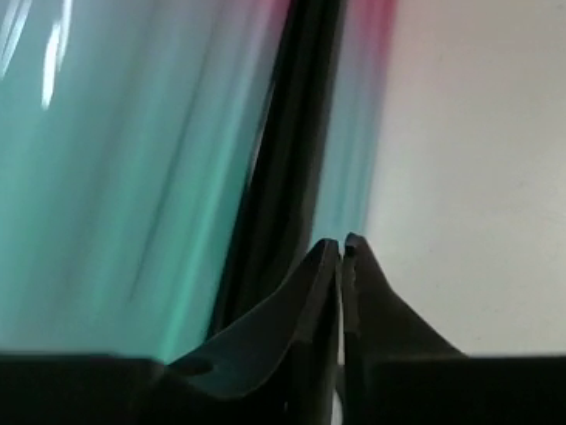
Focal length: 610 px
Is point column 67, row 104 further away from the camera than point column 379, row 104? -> nope
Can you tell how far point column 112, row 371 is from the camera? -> roughly 4 cm
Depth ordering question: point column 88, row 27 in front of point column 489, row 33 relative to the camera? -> yep
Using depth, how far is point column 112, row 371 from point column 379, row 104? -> roughly 36 cm
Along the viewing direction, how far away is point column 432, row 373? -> roughly 3 cm
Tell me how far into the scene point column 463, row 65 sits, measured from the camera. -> roughly 37 cm
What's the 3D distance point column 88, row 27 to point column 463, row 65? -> roughly 24 cm
